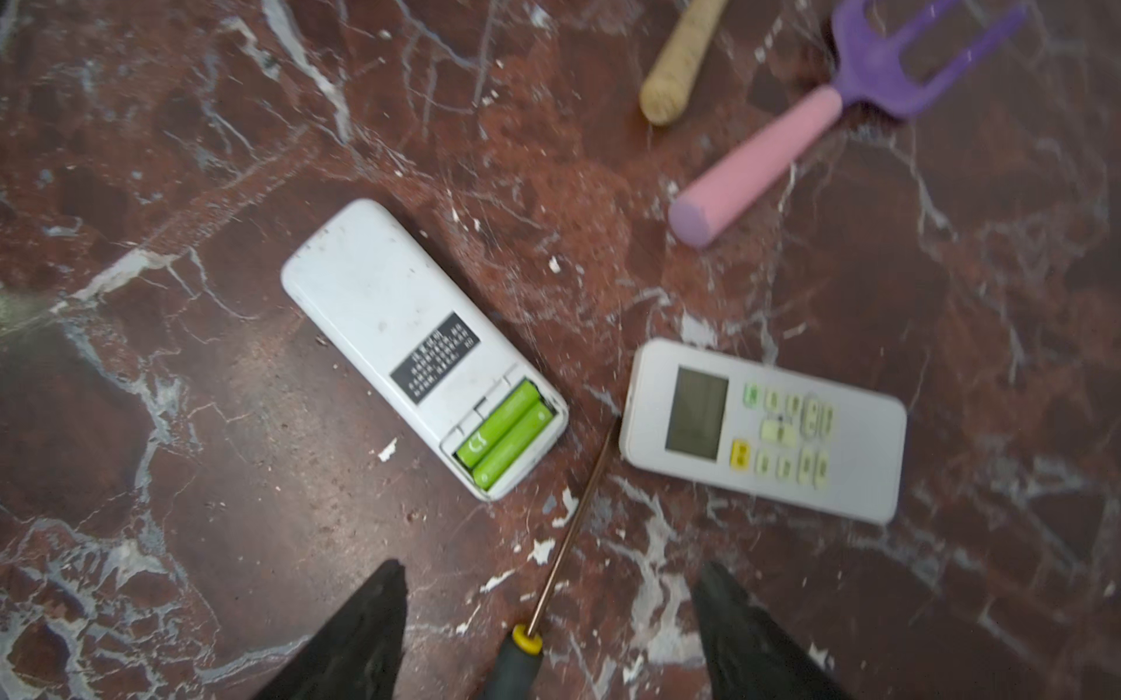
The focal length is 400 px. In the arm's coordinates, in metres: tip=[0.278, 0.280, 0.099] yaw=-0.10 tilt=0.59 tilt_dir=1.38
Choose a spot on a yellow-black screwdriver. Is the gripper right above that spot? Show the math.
Yellow-black screwdriver: at (564, 545)
Where the gripper would land: (529, 493)
Offset right in the picture ~ 0.015 m
Offset up in the picture ~ -0.021 m
Picture right, in the arm's axes = (cos(yaw), sin(yaw)) = (cos(-0.10), sin(-0.10)) = (0.995, -0.100)
Picture up, in the arm's axes = (-sin(yaw), cos(yaw)) = (0.100, 0.995)
Move = offset right * picture right + offset up * picture up = 0.015 * (0.995, -0.100) + (-0.021) * (0.100, 0.995) = (0.013, -0.022) m
Goal = tip + move = (0.278, 0.280) + (0.013, -0.022) = (0.291, 0.258) m
Distance to move = sqrt(0.013**2 + (-0.022)**2) = 0.026 m
Lined up (within 0.02 m)? 0.026 >= 0.02, so no
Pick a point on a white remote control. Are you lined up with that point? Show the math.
White remote control: at (400, 327)
Where the gripper would land: (529, 493)
Offset right in the picture ~ -0.056 m
Offset up in the picture ~ 0.069 m
Picture right, in the arm's axes = (cos(yaw), sin(yaw)) = (cos(-0.10), sin(-0.10)) = (0.995, -0.100)
Picture up, in the arm's axes = (-sin(yaw), cos(yaw)) = (0.100, 0.995)
Move = offset right * picture right + offset up * picture up = -0.056 * (0.995, -0.100) + 0.069 * (0.100, 0.995) = (-0.049, 0.074) m
Goal = tip + move = (0.278, 0.280) + (-0.049, 0.074) = (0.229, 0.354) m
Distance to move = sqrt((-0.049)**2 + 0.074**2) = 0.089 m
Lined up (within 0.02 m)? 0.089 >= 0.02, so no
